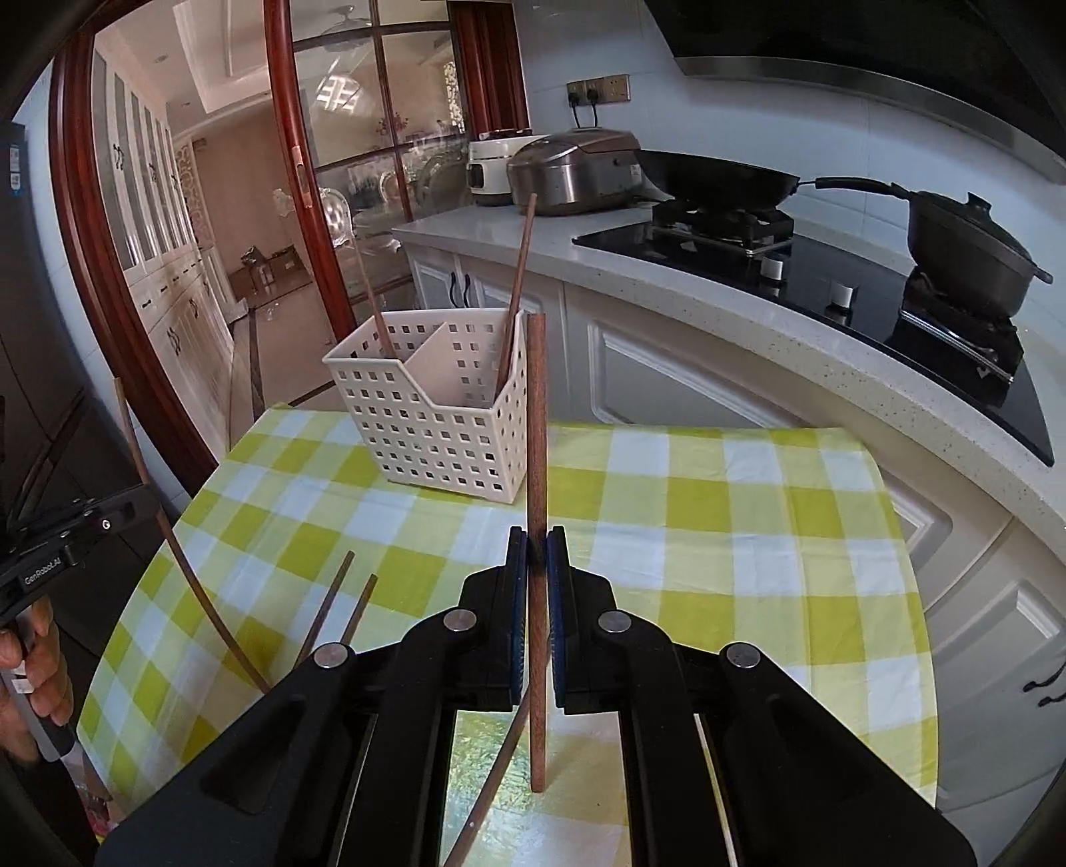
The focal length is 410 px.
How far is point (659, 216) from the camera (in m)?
0.651
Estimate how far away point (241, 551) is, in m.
0.341
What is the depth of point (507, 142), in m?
0.979
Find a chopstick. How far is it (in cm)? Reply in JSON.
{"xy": [505, 368], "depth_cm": 31.8}
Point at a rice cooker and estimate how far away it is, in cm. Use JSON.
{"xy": [486, 170], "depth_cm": 103.3}
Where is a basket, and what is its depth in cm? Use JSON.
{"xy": [431, 423], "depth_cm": 31.2}
